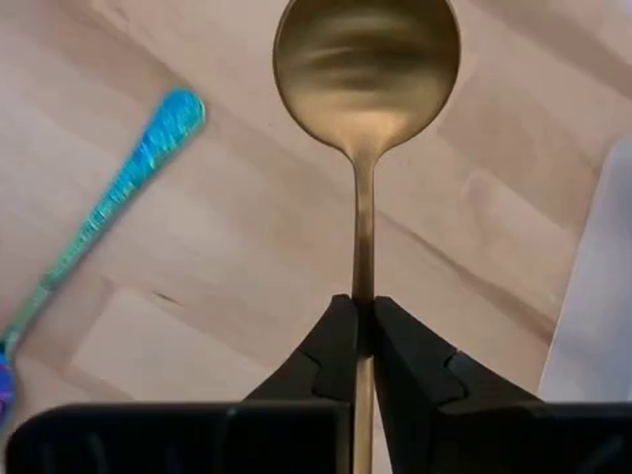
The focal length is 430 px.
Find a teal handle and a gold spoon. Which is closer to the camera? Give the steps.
Teal handle: pixel (178, 119), depth ≈ 19.0 cm
Gold spoon: pixel (365, 52), depth ≈ 9.4 cm
Depths: 9.4 < 19.0
Closer to the camera: gold spoon
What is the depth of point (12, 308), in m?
0.184
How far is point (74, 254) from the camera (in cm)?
18.7
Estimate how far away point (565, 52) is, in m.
0.218
